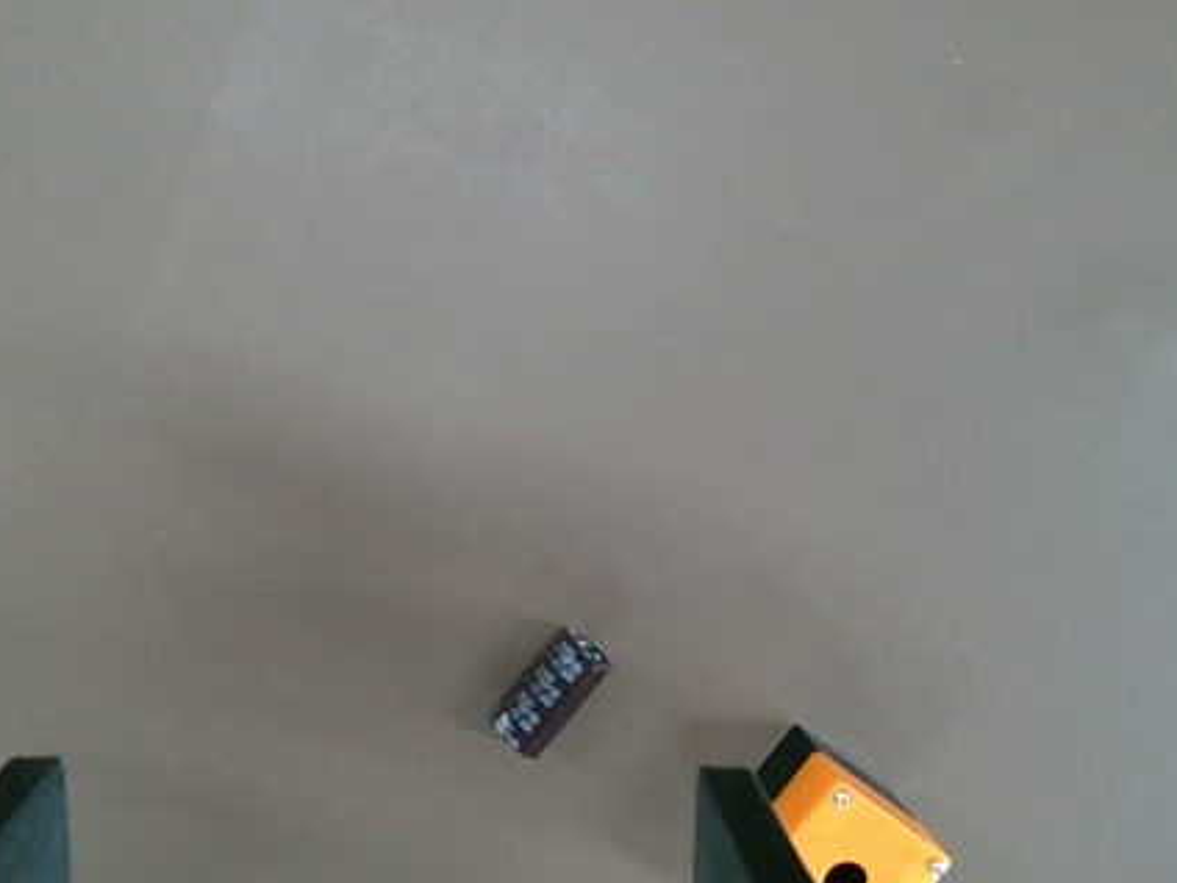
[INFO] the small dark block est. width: 3cm
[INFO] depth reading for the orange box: 50cm
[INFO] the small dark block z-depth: 52cm
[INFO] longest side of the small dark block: 6cm
